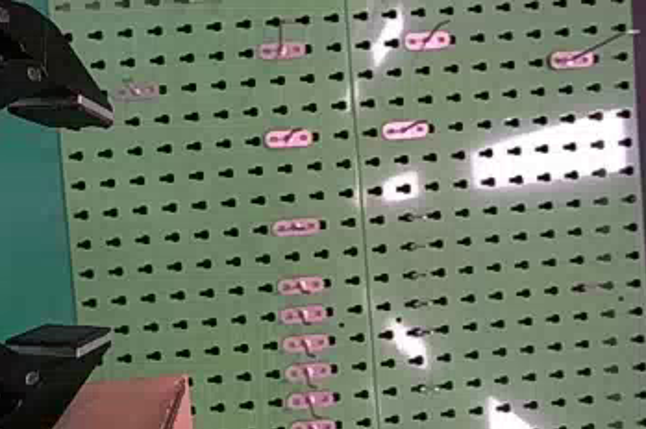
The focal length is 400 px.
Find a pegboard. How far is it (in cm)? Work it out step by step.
Location: (474, 250)
Endpoints: (71, 221), (641, 221)
Span in the image = 641 - 71 = 570 px
Real span ≈ 109.2 cm
Depth = focal length · real span / span in the image = 400 · 109.2 / 570 = 76.6 cm
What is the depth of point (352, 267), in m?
0.760
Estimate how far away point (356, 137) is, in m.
0.766
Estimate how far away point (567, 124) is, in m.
0.773
